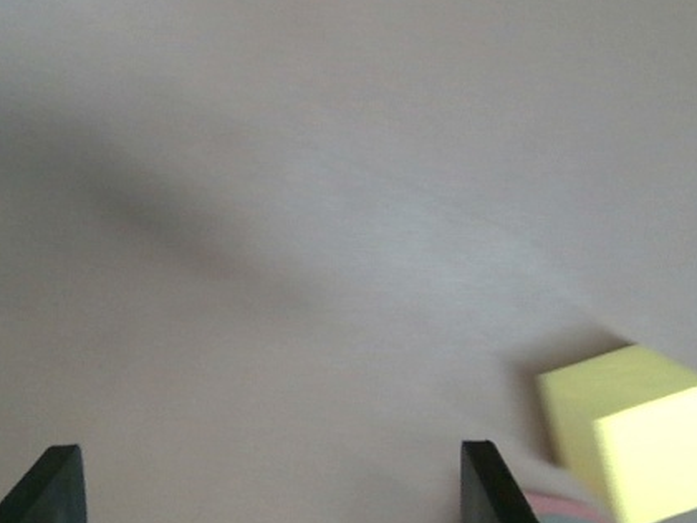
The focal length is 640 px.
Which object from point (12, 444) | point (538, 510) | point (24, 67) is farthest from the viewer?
point (538, 510)

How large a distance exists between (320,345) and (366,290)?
39 millimetres

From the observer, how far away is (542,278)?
36.8 centimetres

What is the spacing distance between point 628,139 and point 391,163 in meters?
0.136

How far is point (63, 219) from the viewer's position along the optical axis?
0.327 m

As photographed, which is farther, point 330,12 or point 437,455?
point 437,455

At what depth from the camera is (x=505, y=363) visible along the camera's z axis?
37.2 cm

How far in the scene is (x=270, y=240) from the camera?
0.344m

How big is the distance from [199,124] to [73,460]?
0.221 metres

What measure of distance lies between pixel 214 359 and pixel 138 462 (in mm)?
70

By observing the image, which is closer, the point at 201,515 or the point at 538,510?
the point at 201,515

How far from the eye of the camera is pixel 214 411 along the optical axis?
35.2 cm

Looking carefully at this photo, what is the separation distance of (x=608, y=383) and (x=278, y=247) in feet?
0.616

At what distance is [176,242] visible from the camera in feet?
1.105

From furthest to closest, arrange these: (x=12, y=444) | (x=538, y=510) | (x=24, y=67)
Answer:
(x=538, y=510), (x=12, y=444), (x=24, y=67)

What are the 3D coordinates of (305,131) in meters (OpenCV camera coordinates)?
(-0.023, -0.070, 0.339)

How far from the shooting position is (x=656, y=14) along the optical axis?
0.356 metres

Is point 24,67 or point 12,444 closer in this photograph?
point 24,67

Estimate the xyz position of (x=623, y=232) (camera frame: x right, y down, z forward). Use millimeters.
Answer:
(156, -17, 371)

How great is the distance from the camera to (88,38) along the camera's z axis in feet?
1.039

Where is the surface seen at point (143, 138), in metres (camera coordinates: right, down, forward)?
(-0.108, -0.065, 0.327)

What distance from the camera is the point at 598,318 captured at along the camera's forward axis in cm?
37.7

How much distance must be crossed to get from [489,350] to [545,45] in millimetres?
172
